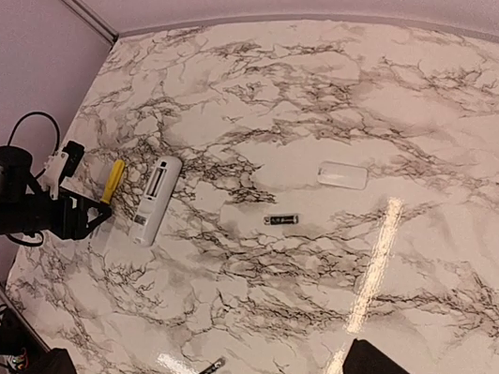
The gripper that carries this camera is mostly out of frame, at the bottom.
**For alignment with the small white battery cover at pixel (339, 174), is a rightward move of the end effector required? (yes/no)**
yes

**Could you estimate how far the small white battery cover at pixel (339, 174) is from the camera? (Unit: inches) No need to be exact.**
14

